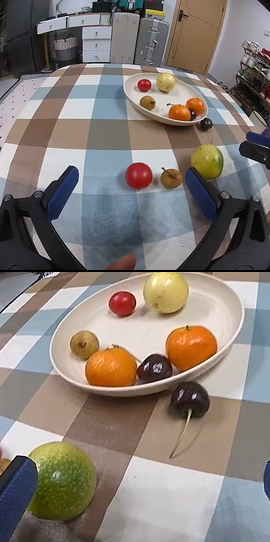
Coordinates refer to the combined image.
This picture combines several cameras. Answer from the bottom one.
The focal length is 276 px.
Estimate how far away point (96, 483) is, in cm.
18.6
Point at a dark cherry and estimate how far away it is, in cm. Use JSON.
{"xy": [188, 399], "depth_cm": 21.6}
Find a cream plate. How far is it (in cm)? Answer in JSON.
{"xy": [221, 297], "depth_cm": 32.1}
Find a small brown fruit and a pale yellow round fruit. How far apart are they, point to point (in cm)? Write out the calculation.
Small brown fruit: pixel (84, 345), depth ≈ 29.4 cm
Pale yellow round fruit: pixel (165, 291), depth ≈ 31.1 cm
Gap in the image plane ≈ 11.2 cm
Depth gap = 31.1 − 29.4 = 1.7 cm
Distance = √(gap in the image plane² + depth gap²) = √(11.2² + 1.7²) = 11.3 cm
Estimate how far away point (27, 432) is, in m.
0.260
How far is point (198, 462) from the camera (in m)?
0.200
